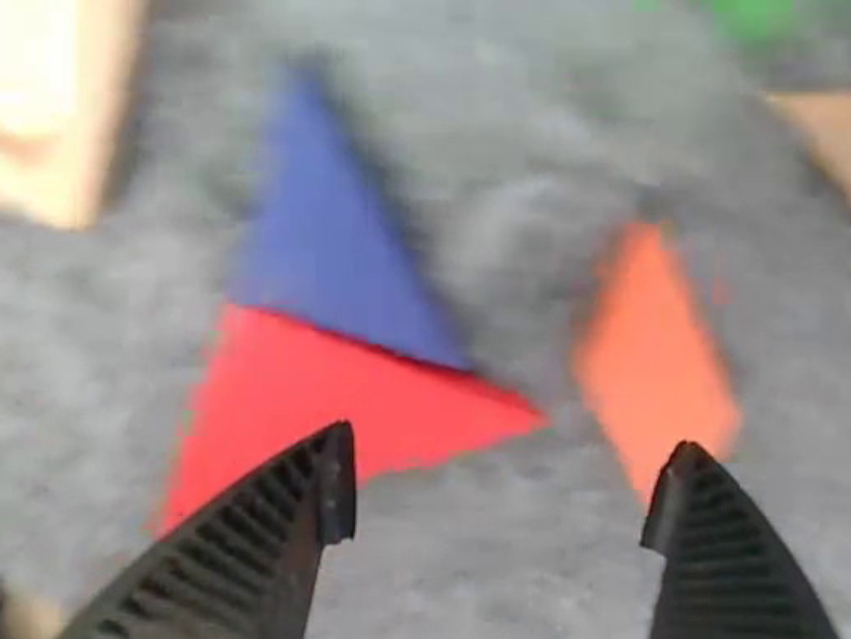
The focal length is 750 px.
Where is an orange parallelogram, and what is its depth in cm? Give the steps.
Location: (656, 356)
Endpoints: (581, 388), (707, 332)
Size in the image = √((707 − 581)² + (388 − 332)²) = 138 px
True size ≈ 3.0 cm
Distance = focal length × true size ÷ size in the image = 750 × 3.0 ÷ 138 = 16.3 cm
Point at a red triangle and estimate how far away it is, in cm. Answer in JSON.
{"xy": [347, 405], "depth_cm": 16.9}
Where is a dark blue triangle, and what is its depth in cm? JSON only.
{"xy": [320, 214], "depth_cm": 15.1}
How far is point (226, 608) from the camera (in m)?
0.087
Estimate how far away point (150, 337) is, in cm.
17.0
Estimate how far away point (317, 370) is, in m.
0.165
